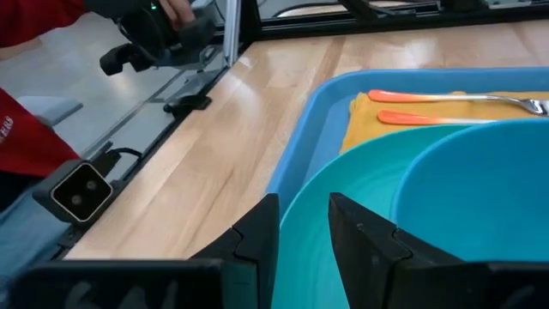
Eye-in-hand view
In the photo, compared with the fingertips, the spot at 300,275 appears lower.
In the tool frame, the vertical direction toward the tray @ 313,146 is down.
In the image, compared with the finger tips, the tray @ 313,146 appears higher.
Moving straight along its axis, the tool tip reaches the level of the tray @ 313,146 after 16.9 cm.
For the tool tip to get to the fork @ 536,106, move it 22.5 cm to the right, 1.0 cm up and 15.3 cm forward.
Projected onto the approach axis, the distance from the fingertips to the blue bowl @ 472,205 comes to 3.3 cm.
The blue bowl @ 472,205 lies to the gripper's right.
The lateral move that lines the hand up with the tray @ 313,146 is 2.7 cm to the right.
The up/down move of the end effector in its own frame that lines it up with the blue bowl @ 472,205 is 2.0 cm down.
